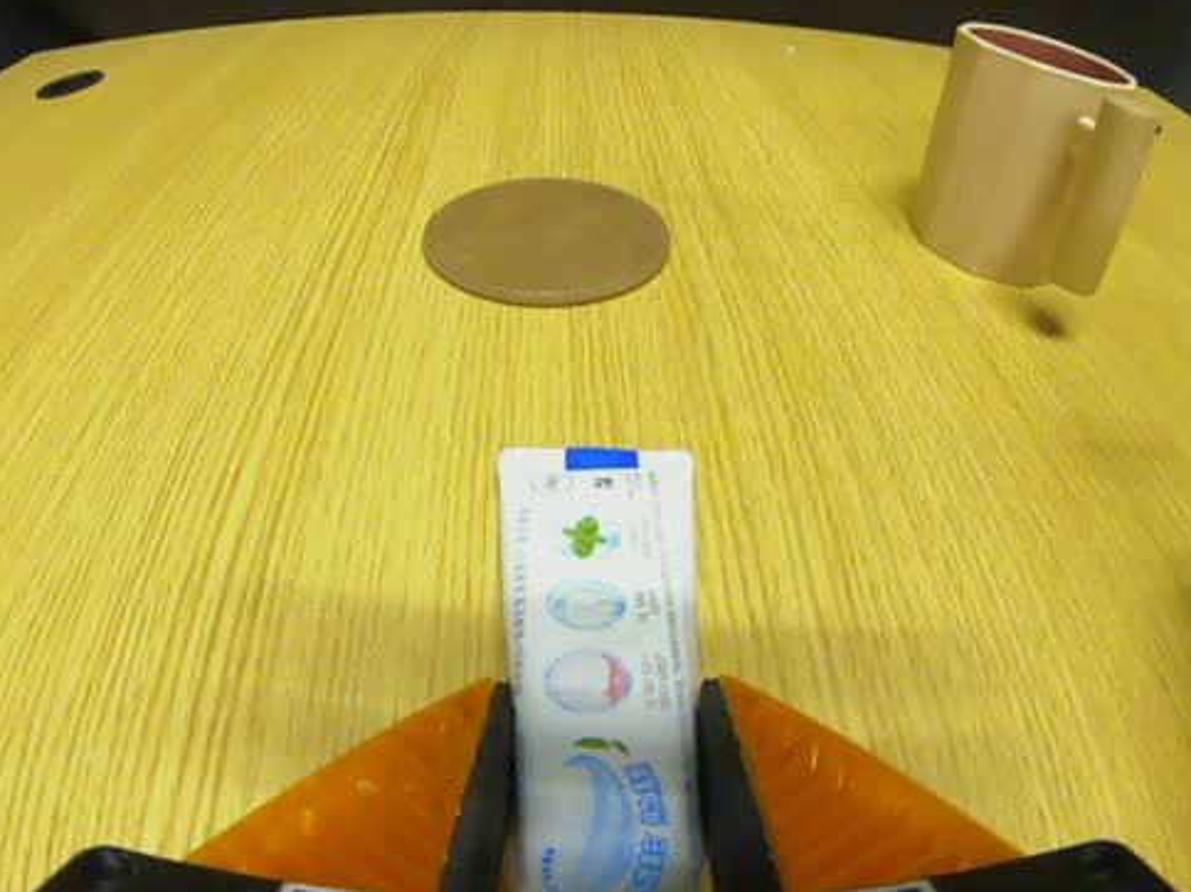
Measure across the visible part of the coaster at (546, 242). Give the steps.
Real span ≈ 9.4 cm
Edge pixels: (422, 242), (669, 242)
Apparent span = 669 - 422 = 247 px
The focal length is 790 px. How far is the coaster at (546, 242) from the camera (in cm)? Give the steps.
Depth = focal length × real span / apparent span = 790 × 9.4 / 247 = 30.1 cm
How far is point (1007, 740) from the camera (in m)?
0.148
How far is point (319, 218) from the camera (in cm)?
30.5
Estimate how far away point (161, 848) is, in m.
0.116
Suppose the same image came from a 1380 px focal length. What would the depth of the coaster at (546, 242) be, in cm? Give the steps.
Depth = focal length × real span / apparent span = 1380 × 9.4 / 247 = 52.5 cm
